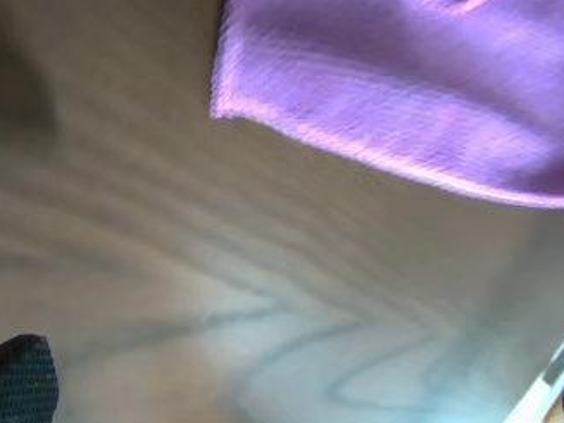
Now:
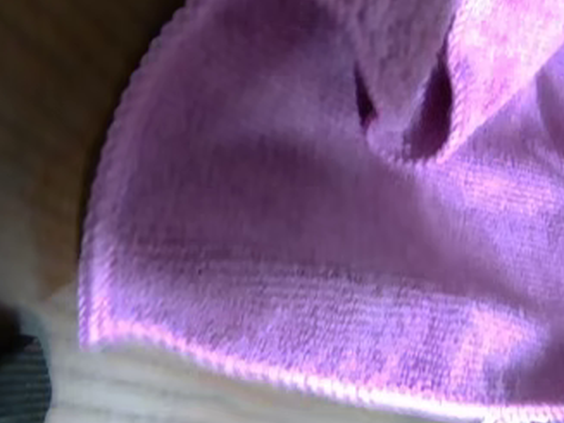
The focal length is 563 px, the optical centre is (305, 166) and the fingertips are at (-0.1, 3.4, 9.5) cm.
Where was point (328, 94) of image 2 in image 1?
out of view
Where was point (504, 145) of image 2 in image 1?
[528, 7]
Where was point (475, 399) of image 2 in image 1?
[486, 181]
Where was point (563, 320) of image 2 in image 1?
out of view
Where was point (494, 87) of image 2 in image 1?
out of view
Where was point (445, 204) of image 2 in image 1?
[475, 48]
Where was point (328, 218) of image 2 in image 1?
[381, 42]
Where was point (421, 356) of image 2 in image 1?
[446, 145]
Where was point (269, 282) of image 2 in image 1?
[338, 83]
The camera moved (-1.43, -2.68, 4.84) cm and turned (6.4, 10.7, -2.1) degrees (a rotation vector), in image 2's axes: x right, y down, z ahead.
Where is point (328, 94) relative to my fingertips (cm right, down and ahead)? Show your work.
Match in image 1: out of view, so can't triangulate
Depth by eye ≈ 11.8 cm
Right of the camera = (x − centre x) × depth ÷ focal length = (328 − 305) × 11.8 ÷ 563 = 0.5 cm
Down from the camera = (y − centre y) × depth ÷ focal length = (94 − 166) × 11.8 ÷ 563 = -1.5 cm
Offset = (right, down, depth) − fingertips = (0.5, -1.5, 11.8) − (-0.1, 3.4, 9.5) = (0.6, -4.9, 2.3) cm
Would the fingertips close on that exact spot? no
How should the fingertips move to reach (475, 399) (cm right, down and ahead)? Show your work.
Match in image 1: (486, 181)
Lens distortion: small
Without the rotation = (486, 181) rotated by (-6.4, -10.7, 2.1) degrees = (375, 247)
Disparity in y = 247 − 399 = -152 px
Pixels from centre = 247 − 166 = 81 px
Depth = (focal length × move down − pixels from centre × move ahead) ÷ disparity = (563 × (-2.68) − 81 × 4.84) ÷ (-152) = (-1508.84 − 392.04) ÷ (-152) = -1900.88 ÷ (-152) = 12.5 cm
Right of the camera = (x − centre x) × depth ÷ focal length = (475 − 305) × 12.5 ÷ 563 = 3.8 cm
Down from the camera = (y − centre y) × depth ÷ focal length = (399 − 166) × 12.5 ÷ 563 = 5.2 cm
Offset = (right, down, depth) − fingertips = (3.8, 5.2, 12.5) − (-0.1, 3.4, 9.5) = (3.9, 1.8, 3.0) cm
Would the fingertips close on that exact spot? no
